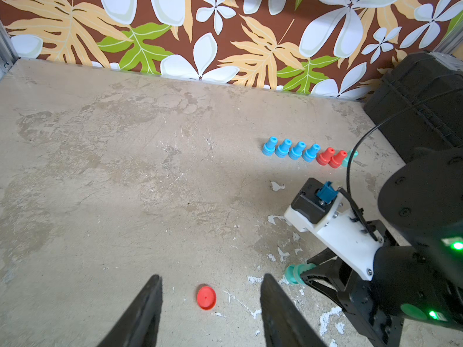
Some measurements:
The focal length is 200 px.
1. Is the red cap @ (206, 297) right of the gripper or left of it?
Pretty sure it's left.
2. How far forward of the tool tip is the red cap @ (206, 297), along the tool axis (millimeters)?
Roughly 107 mm ahead of the tips.
